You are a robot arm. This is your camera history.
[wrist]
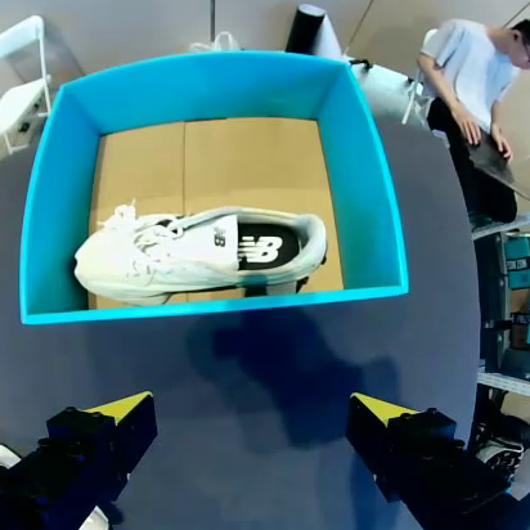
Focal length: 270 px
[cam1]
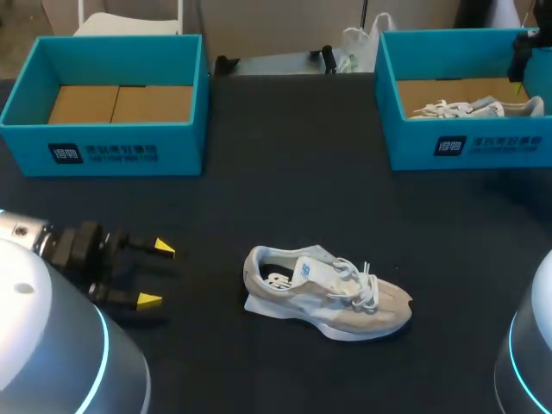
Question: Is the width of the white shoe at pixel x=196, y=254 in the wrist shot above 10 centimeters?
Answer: Nope

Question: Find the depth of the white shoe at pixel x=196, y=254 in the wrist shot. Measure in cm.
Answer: 24.3

